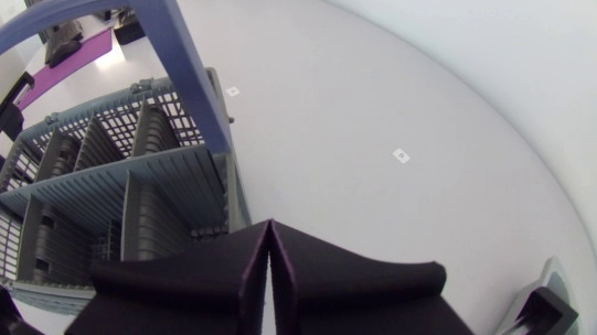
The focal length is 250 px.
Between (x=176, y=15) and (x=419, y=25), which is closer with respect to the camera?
(x=176, y=15)

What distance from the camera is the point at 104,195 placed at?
0.471ft

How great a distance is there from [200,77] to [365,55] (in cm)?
37.6

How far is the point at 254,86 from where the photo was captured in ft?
1.094

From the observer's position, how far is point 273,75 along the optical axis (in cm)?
34.9

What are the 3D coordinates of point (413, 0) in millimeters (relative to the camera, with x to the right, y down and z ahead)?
(240, -327, 382)

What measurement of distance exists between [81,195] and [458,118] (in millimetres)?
461

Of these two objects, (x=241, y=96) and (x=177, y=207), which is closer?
(x=177, y=207)

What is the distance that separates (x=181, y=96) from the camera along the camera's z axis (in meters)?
0.094

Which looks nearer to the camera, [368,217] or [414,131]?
[368,217]

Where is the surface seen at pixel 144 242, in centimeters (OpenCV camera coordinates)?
(-8.9, 4.5, 12.2)

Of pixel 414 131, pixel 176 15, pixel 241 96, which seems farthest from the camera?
pixel 241 96

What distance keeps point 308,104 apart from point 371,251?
0.196 meters

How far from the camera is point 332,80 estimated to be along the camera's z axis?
34.6 centimetres

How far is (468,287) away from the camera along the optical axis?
0.618 feet

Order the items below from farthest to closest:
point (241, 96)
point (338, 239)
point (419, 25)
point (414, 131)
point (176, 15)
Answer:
1. point (419, 25)
2. point (241, 96)
3. point (414, 131)
4. point (338, 239)
5. point (176, 15)

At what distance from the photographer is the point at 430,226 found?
227mm

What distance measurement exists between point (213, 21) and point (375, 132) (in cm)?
44.2

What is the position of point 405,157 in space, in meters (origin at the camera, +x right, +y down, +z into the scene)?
(0.125, -0.011, 0.274)

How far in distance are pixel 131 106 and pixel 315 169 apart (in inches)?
7.25

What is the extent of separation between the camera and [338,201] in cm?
24.0

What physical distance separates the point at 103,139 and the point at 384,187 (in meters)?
0.274

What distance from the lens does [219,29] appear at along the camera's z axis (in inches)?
17.60
